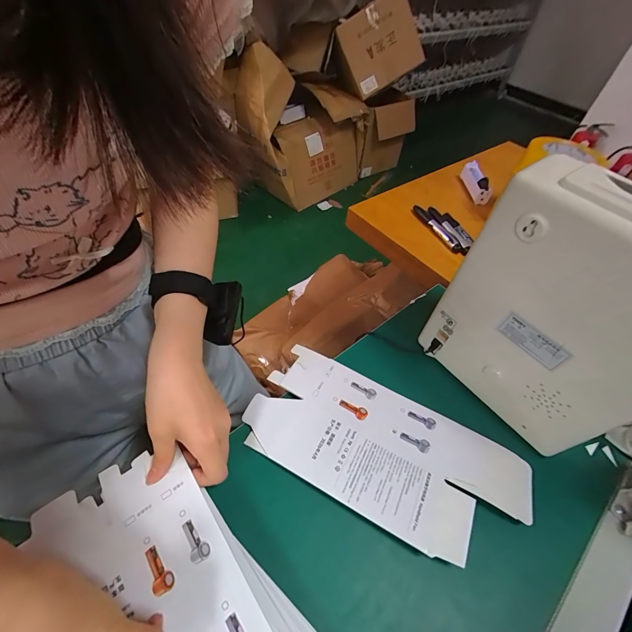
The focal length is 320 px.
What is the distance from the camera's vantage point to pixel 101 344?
312 mm

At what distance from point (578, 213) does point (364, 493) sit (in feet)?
0.93

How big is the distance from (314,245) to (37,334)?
5.672ft

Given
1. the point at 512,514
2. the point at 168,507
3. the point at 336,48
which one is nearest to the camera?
the point at 168,507

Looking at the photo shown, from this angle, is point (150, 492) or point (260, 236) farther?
point (260, 236)

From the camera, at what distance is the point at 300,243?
1931 mm

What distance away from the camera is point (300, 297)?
49.20 inches

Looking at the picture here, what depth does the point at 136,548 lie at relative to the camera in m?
0.25

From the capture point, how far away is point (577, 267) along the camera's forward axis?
24.7 centimetres

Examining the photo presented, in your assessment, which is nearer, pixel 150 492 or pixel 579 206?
pixel 579 206

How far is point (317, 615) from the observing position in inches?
10.23

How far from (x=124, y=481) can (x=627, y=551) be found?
46.4 centimetres

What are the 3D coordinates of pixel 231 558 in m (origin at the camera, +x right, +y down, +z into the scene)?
(-0.065, 0.187, 0.249)

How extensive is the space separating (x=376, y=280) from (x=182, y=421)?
0.92m

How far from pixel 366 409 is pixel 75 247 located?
12.39 inches

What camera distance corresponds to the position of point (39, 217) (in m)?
0.19

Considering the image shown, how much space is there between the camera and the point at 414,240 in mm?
616

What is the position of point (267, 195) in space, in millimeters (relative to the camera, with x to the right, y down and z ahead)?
(-293, -723, 1934)

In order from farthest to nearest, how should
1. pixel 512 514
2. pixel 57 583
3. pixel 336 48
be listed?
pixel 336 48 → pixel 512 514 → pixel 57 583

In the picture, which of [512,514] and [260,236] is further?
[260,236]

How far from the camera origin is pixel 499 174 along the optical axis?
87.4 centimetres

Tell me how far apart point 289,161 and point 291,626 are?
1.92 meters

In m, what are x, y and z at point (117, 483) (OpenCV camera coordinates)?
(-0.176, 0.148, 0.286)
